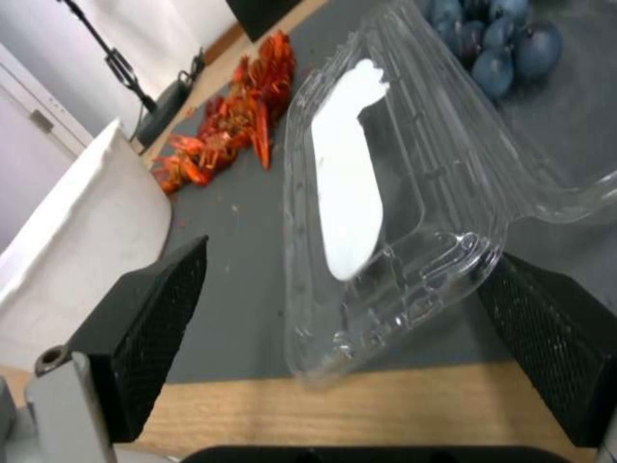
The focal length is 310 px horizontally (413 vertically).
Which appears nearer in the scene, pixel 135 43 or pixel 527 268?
pixel 527 268

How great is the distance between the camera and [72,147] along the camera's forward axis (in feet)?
2.77

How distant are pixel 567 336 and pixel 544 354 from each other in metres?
0.01

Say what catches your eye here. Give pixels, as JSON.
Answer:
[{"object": "lid", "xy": [360, 212]}]

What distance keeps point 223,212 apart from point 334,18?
22.9 cm

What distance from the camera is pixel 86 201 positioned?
0.27m

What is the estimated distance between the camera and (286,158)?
0.888 ft

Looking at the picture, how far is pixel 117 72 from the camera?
686mm

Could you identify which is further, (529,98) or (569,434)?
(529,98)

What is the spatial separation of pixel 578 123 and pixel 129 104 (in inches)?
41.74

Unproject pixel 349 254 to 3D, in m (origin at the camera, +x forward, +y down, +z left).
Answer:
(0.174, 0.009, -0.022)

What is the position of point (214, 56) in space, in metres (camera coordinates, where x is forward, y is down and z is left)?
(0.722, -0.306, 0.220)

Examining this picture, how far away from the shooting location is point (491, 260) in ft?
0.35

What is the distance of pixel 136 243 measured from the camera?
0.31 metres

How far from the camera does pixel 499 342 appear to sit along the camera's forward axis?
0.383ft

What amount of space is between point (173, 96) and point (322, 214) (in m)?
0.60

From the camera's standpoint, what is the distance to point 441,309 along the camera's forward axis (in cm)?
13.4

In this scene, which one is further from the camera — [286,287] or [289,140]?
[289,140]
